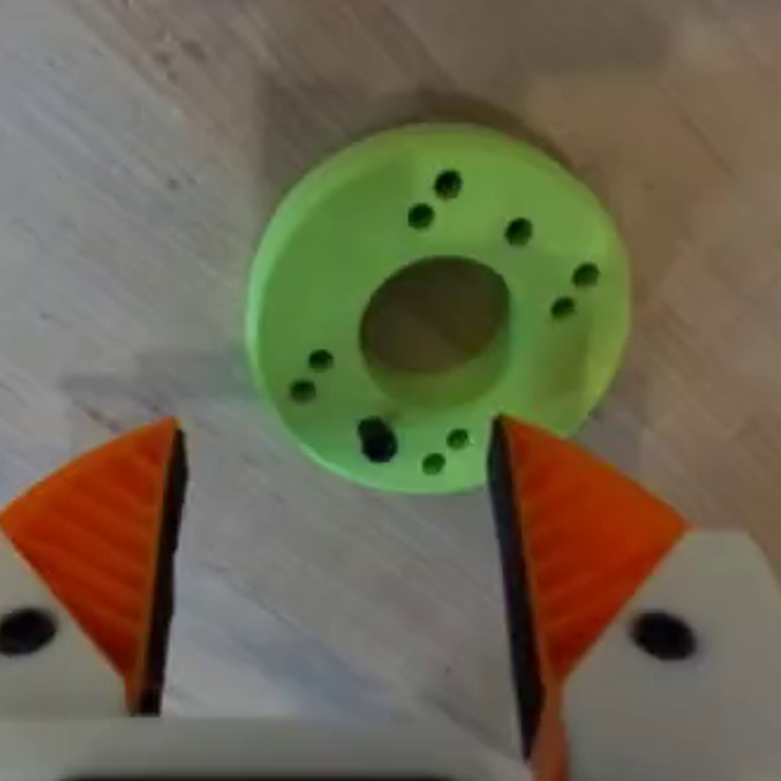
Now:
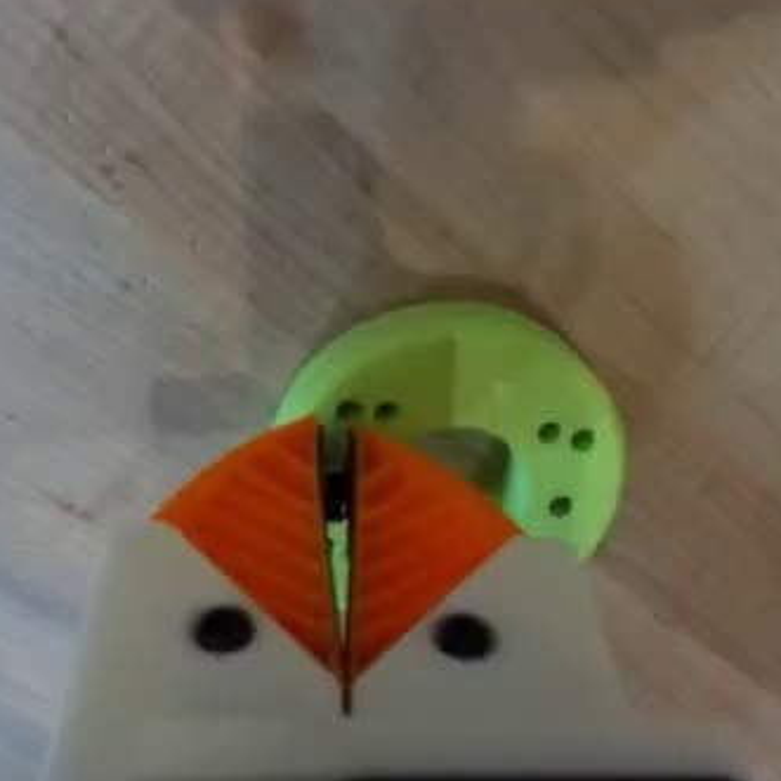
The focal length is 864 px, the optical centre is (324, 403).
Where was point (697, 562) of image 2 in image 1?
[725, 513]
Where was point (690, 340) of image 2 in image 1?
[740, 280]
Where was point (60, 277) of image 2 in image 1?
[107, 170]
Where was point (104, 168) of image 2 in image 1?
[162, 56]
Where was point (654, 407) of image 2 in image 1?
[698, 347]
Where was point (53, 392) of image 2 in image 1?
[90, 293]
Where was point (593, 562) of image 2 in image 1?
hidden
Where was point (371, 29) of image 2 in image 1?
out of view
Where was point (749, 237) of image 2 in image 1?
out of view
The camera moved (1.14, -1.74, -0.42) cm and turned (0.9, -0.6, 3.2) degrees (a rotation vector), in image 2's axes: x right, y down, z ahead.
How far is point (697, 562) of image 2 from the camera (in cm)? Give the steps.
In image 1: (725, 513)
Lens distortion: small
Corrected for the turn = (725, 513) rotated by (-0.9, 0.6, -3.2) degrees = (743, 504)
Shift in y = 504 − 562 = -58 px
Pixels from centre = 504 − 403 = 101 px
Depth = (focal length × move down − pixels from centre × move ahead) ÷ shift = (864 × (-1.74) − 101 × (-0.42)) ÷ (-58) = (-1503.36 − (-42.42)) ÷ (-58) = -1460.94 ÷ (-58) = 25.2 cm
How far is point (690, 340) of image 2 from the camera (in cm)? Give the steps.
In image 1: (740, 280)
Lens distortion: small
Corrected for the turn = (740, 280) rotated by (-0.9, 0.6, -3.2) degrees = (743, 270)
Shift in y = 270 − 340 = -70 px
Pixels from centre = 270 − 403 = -133 px
Depth = (focal length × move down − pixels from centre × move ahead) ÷ shift = (864 × (-1.74) − (-133) × (-0.42)) ÷ (-70) = (-1503.36 − 55.86) ÷ (-70) = -1559.22 ÷ (-70) = 22.3 cm
